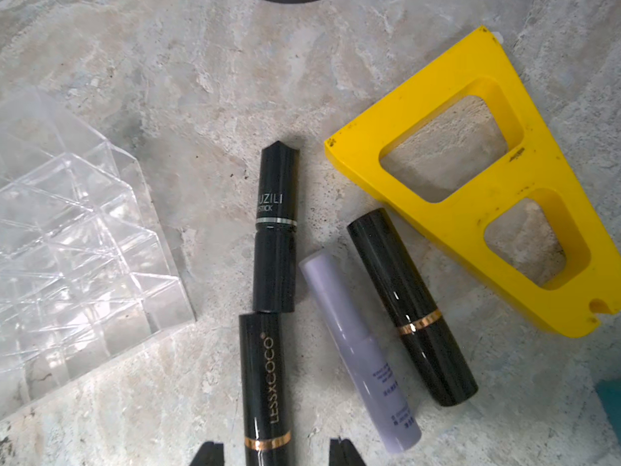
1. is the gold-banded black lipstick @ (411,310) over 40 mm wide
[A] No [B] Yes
[A]
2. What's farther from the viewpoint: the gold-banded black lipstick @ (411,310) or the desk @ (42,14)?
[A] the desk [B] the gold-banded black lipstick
[A]
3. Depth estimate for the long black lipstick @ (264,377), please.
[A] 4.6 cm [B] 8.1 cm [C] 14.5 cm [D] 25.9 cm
[C]
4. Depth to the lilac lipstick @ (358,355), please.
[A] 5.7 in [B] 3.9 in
[A]
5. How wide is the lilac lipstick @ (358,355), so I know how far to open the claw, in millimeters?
16 mm
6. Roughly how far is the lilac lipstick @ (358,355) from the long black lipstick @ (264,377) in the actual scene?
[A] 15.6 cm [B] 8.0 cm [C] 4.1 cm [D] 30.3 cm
[C]
